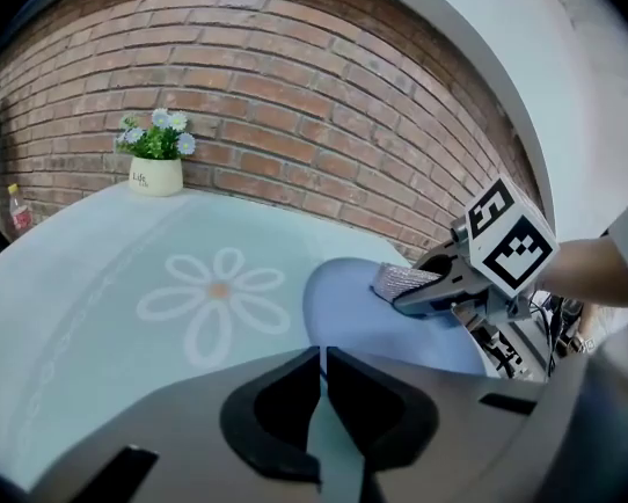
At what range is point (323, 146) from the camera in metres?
0.407

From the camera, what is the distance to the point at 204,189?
404 mm

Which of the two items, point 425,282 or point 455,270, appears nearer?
point 455,270

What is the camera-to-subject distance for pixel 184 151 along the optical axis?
26.9cm

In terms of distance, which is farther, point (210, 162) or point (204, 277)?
point (210, 162)

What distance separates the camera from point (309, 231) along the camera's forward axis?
0.385 m

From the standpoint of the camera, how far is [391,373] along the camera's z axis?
0.067m

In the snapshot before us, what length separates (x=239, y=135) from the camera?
358 millimetres

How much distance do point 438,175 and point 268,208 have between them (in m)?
0.557

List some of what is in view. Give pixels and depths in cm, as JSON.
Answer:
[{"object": "plate", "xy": [355, 310], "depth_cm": 20.4}, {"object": "scrubber", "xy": [395, 278], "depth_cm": 20.4}]

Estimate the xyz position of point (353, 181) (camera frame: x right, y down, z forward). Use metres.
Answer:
(0.110, -0.197, 0.467)

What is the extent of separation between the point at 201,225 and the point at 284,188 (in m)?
0.246

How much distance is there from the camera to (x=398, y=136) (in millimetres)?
414

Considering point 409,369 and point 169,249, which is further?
point 169,249

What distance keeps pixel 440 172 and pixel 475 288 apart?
21.47 inches

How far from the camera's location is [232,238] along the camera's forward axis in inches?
10.26

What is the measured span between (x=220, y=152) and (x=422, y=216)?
0.653 meters

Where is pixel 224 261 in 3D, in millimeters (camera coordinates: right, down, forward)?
(-113, 11, 208)
